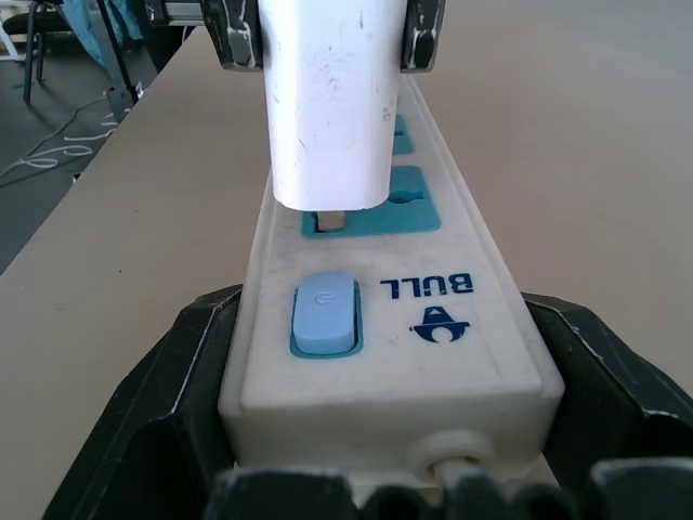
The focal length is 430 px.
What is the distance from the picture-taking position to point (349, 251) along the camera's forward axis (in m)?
0.09

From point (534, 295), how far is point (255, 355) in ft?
0.19

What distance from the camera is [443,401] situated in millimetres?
66

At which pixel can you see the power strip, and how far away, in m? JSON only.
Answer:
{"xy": [378, 348], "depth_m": 0.072}

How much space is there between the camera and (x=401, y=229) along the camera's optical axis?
96 mm

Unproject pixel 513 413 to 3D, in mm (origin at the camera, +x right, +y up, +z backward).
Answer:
(27, -24, -67)

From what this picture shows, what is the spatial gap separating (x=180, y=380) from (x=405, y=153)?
0.09 meters

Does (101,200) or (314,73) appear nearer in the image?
(314,73)

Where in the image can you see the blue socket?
(374,211)

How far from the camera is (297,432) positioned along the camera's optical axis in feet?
0.22

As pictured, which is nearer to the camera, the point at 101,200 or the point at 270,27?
the point at 270,27

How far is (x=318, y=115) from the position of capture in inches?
2.94

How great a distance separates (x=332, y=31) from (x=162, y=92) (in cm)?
26.9

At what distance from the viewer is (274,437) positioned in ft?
0.22

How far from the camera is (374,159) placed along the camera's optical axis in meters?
0.08

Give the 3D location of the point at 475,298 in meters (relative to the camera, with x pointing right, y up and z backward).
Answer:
(0.025, -0.007, -0.079)

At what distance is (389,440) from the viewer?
0.07 meters

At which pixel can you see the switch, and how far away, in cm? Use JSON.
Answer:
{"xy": [323, 314], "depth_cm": 7.4}

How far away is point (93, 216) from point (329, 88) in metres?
0.15

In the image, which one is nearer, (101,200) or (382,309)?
(382,309)
